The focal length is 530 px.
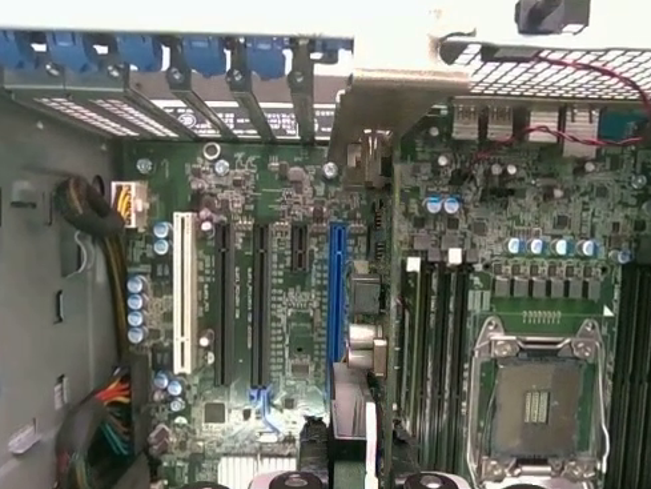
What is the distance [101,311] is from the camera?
273 millimetres

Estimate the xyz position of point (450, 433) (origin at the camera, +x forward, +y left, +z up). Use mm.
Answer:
(290, -71, -107)

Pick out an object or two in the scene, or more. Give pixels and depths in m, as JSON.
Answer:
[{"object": "gpu", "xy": [354, 452], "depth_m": 0.123}, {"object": "motherboard", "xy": [290, 325], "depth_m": 0.288}]

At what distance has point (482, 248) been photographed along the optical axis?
28.9cm

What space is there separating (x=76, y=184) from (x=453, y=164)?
0.186 meters

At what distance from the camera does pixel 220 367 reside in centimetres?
28.5

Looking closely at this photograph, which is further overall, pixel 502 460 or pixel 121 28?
pixel 502 460

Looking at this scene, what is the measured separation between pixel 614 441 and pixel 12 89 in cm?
33.5

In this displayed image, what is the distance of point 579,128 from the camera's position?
0.847 feet

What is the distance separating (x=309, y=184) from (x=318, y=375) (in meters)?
0.105

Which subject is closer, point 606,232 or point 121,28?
point 121,28

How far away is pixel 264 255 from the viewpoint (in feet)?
0.921

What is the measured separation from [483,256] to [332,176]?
94mm

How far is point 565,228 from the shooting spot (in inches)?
11.37

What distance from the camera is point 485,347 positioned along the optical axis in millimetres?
290

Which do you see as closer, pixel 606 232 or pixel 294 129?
pixel 294 129

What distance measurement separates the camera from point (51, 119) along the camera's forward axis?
22.1cm

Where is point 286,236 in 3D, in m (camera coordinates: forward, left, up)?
(0.287, 0.021, 0.004)
